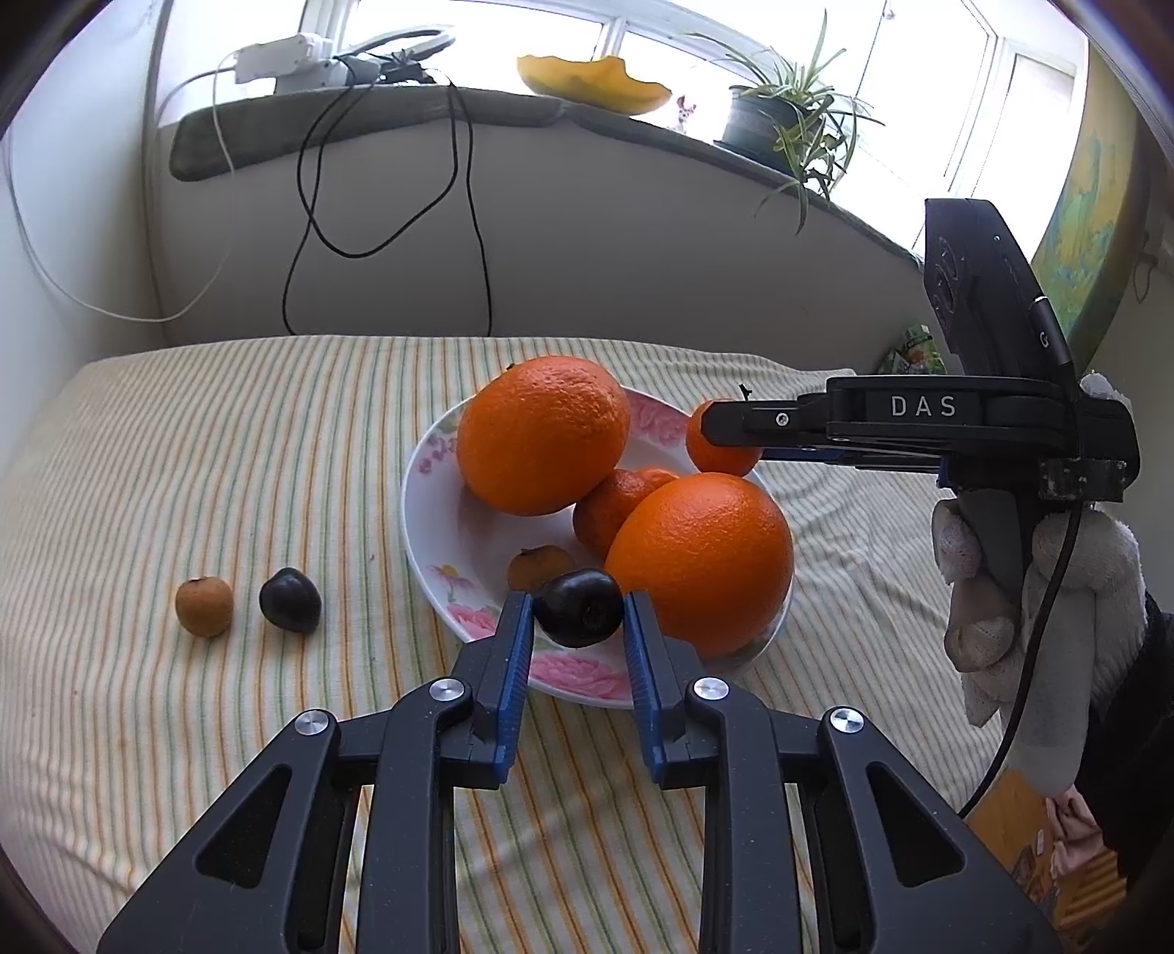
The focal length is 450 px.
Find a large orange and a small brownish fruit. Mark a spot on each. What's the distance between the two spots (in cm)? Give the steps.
Large orange: at (541, 434), depth ≈ 15.5 cm
Small brownish fruit: at (539, 567), depth ≈ 16.9 cm
Offset in the image plane ≈ 4.9 cm
Depth offset = 16.9 − 15.5 = 1.4 cm
Straight-line distance = √(offset in the image plane² + depth offset²) = √(4.9² + 1.4²) = 5.1 cm
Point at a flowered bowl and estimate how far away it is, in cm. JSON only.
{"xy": [434, 543], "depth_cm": 16.2}
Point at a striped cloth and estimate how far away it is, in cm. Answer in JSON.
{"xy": [219, 456], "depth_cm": 19.0}
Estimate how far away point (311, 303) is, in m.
0.399
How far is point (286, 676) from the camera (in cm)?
13.3
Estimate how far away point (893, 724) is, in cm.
17.1
